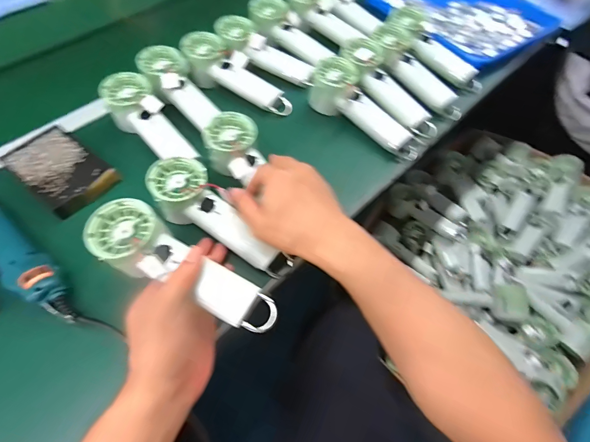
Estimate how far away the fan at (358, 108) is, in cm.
51.1
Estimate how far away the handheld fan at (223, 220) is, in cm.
40.9
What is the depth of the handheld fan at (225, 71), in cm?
54.8
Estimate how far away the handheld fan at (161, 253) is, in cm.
33.0
